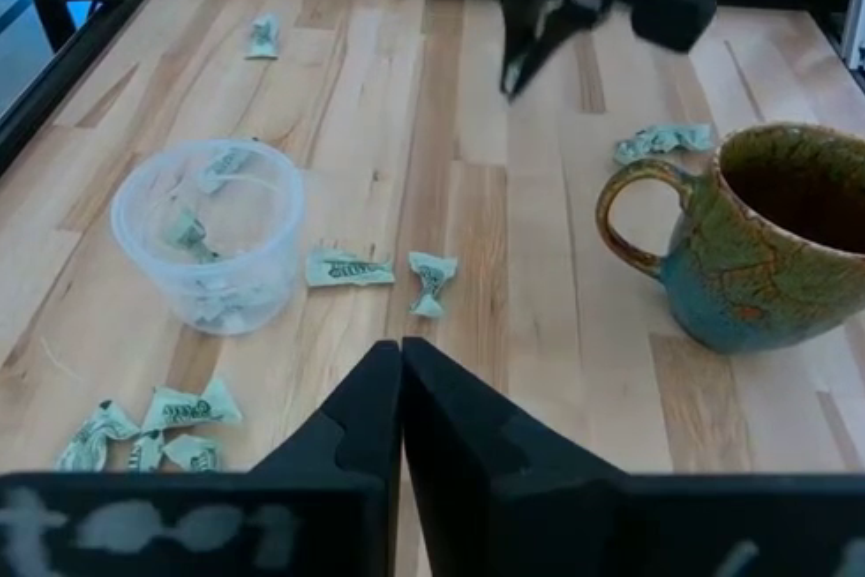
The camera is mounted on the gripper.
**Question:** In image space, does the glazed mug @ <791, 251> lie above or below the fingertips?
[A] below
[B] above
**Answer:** B

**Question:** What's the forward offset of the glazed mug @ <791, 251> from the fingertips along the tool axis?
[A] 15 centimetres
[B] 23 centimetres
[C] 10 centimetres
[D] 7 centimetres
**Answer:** A

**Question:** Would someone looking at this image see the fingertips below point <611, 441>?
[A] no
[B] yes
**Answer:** A

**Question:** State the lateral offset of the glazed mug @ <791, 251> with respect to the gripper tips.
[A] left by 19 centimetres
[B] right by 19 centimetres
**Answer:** B

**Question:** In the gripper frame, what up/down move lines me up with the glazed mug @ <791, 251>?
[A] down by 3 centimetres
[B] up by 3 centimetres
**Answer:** A

